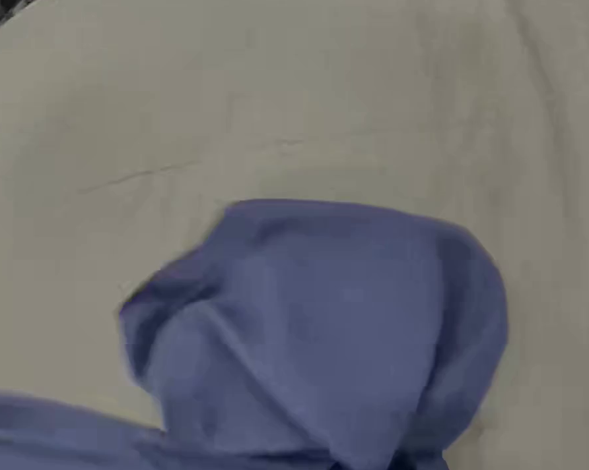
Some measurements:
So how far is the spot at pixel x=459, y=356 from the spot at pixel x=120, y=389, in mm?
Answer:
roughly 173 millimetres
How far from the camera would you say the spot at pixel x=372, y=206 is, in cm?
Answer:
The spot at pixel x=372, y=206 sits about 16.9 centimetres away.
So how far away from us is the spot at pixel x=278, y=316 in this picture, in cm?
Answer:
The depth is 17.2 centimetres.
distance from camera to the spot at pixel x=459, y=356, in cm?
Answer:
Somewhere near 15.0 centimetres.
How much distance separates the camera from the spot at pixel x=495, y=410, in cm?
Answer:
Around 11.8 centimetres.
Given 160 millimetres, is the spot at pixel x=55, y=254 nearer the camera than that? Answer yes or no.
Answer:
no
